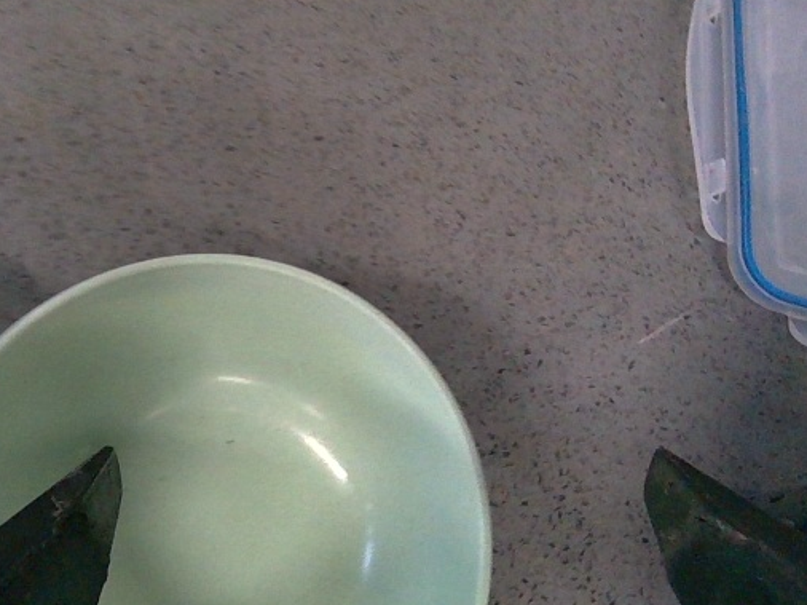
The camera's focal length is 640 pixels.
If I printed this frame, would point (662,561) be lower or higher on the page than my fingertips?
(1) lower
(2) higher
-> 1
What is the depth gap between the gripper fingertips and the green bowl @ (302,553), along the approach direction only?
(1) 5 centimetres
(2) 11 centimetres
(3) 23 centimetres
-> 1
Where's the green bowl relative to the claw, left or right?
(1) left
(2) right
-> 1
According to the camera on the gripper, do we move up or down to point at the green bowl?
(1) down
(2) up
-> 1
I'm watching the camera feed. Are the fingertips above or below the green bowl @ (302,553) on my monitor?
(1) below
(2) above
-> 2
